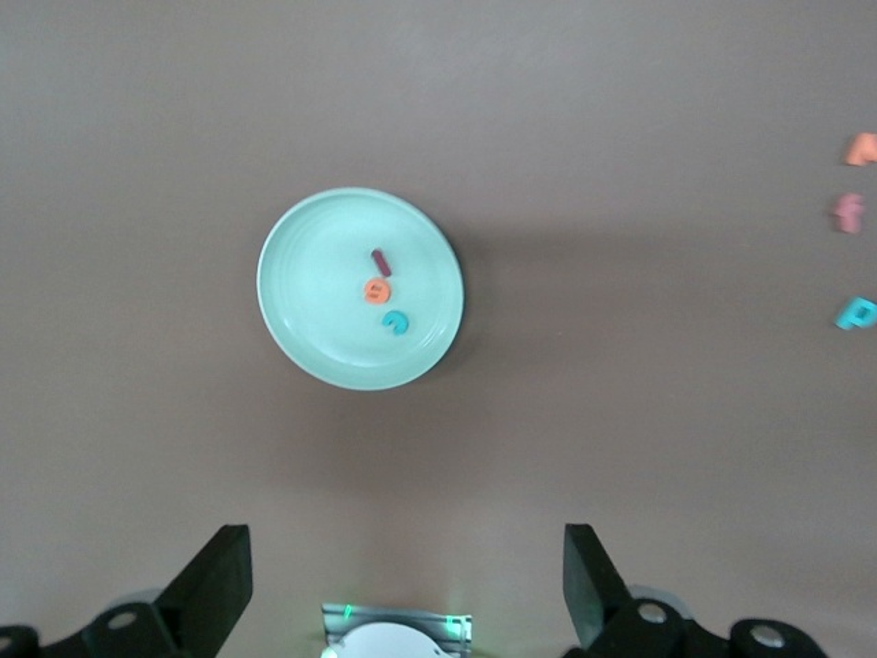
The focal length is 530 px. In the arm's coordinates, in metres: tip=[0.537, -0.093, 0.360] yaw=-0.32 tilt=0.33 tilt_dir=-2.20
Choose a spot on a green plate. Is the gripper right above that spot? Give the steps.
Green plate: pixel (318, 263)
Going straight down, the gripper lands at: (470, 248)
Offset right in the image ≈ -0.146 m
Offset up in the image ≈ -0.014 m
Image right, in the arm's axes = (cos(yaw), sin(yaw)) = (cos(-0.32), sin(-0.32)) = (0.949, -0.315)
Image up, in the arm's axes = (-sin(yaw), cos(yaw)) = (0.315, 0.949)
Move = offset right · image right + offset up · image up = -0.146 · (0.949, -0.315) + (-0.014) · (0.315, 0.949) = (-0.143, 0.033) m
Goal = tip + move = (0.537, -0.093) + (-0.143, 0.033) = (0.394, -0.060) m
Distance to move = √((-0.143)² + 0.033²) = 0.147 m
Lined up (within 0.02 m)? 0.147 ≥ 0.02, so no
